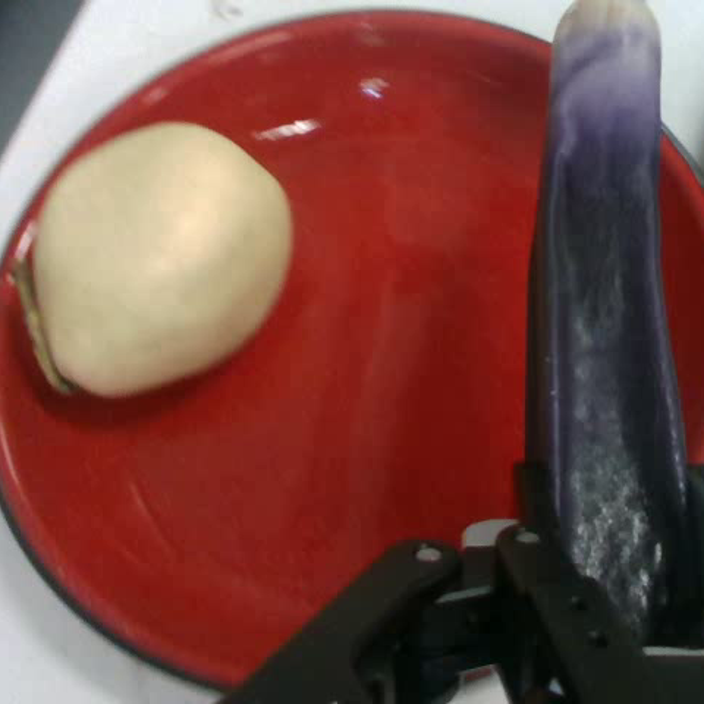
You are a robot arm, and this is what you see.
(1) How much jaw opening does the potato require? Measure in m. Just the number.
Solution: 0.086
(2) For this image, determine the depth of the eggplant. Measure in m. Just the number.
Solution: 0.187
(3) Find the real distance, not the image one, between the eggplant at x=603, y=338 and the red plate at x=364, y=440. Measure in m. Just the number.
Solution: 0.134
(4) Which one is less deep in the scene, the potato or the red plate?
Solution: potato
